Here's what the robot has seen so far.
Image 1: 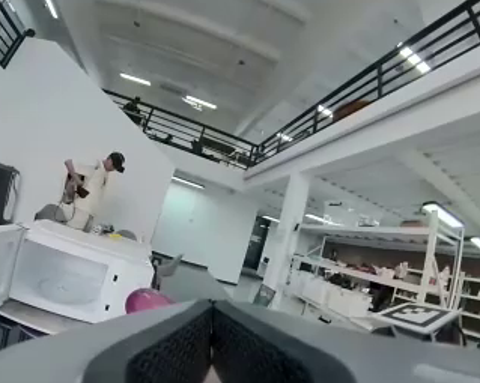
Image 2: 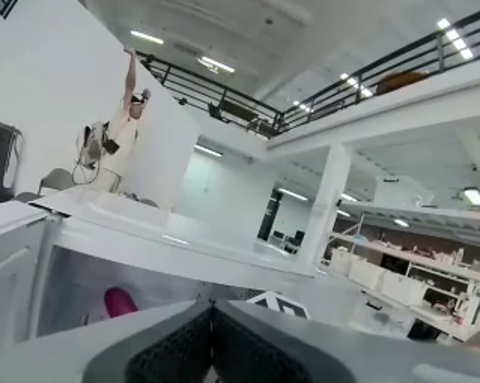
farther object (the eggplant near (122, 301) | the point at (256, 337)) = eggplant near (122, 301)
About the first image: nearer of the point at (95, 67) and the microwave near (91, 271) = microwave near (91, 271)
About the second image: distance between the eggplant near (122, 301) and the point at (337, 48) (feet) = 18
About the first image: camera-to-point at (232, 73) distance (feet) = 18
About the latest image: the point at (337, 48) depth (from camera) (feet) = 13
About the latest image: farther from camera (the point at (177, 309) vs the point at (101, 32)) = point at (101, 32)
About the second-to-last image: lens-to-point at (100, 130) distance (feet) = 11
